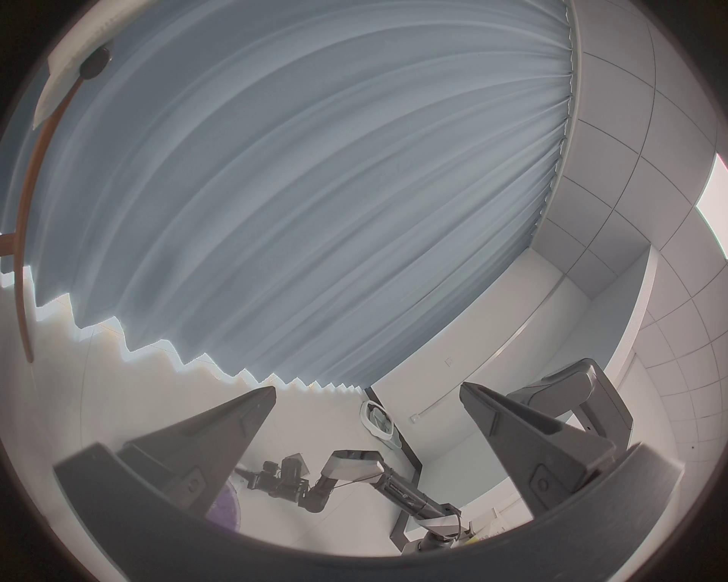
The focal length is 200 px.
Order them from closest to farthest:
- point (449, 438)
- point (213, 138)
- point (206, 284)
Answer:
point (213, 138) < point (206, 284) < point (449, 438)

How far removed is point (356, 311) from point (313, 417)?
78.7 cm

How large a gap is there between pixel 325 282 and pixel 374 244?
8.88 inches

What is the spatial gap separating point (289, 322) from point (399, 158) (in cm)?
68.6

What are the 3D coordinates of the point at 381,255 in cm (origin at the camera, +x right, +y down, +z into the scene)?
(7.2, -14.0, 75.7)

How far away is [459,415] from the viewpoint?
1669 mm

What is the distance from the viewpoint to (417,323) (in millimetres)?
1460

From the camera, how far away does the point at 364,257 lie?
719 mm

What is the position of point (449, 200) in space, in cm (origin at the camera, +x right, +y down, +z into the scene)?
(36.3, -38.0, 74.0)

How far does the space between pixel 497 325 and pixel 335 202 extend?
6.987 feet

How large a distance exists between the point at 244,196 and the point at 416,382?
2136mm

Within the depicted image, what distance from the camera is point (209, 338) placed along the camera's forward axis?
0.580 metres

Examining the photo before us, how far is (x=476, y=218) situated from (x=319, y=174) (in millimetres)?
871

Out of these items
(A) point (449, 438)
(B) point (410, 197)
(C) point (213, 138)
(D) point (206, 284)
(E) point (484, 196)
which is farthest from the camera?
(A) point (449, 438)

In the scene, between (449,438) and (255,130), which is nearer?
(255,130)

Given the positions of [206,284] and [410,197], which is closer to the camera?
[206,284]

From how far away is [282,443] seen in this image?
0.752 m

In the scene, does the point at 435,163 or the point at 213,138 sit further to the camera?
the point at 435,163

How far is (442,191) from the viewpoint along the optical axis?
0.693m

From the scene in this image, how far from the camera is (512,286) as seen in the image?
193.6 centimetres

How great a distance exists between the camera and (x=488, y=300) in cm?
198.3

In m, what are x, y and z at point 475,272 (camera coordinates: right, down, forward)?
(0.905, -0.154, 1.455)

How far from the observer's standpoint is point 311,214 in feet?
1.714
